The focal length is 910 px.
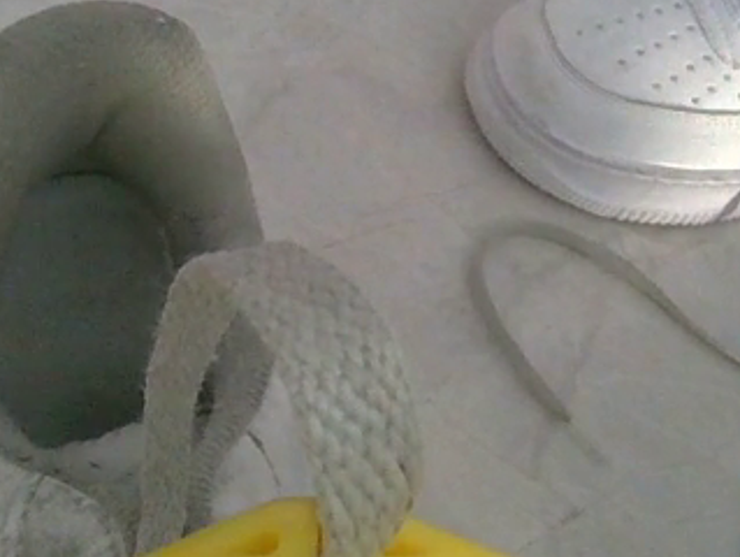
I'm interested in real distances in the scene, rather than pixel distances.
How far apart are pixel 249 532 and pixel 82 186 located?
160mm

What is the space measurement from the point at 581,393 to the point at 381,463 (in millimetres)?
258

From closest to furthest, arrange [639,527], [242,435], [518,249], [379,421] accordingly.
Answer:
[379,421]
[242,435]
[639,527]
[518,249]

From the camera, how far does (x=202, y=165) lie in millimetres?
190

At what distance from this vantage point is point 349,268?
0.305 metres

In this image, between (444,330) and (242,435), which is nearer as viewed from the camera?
(242,435)

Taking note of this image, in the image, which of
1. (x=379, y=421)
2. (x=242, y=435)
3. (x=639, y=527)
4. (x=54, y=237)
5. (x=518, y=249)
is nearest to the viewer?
(x=379, y=421)

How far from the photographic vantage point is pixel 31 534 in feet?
0.481

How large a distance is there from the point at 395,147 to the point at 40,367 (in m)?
0.161

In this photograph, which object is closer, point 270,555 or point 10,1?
point 270,555

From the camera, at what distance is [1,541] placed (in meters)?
0.149

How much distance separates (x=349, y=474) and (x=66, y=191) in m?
0.176

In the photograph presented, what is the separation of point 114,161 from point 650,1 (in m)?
0.209

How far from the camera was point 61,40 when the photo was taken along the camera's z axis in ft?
0.549

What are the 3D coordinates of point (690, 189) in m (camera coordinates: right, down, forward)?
(0.119, -0.034, 0.346)

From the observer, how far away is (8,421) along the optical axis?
16.3 cm

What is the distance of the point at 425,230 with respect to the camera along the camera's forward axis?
323 millimetres

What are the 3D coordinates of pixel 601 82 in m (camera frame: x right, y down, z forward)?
(0.080, -0.068, 0.316)

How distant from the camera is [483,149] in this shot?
34.8 centimetres

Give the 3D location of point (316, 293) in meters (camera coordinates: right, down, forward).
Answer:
(-0.004, 0.001, 0.072)

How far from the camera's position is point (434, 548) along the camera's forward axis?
8.2cm

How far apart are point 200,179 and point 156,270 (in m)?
0.044
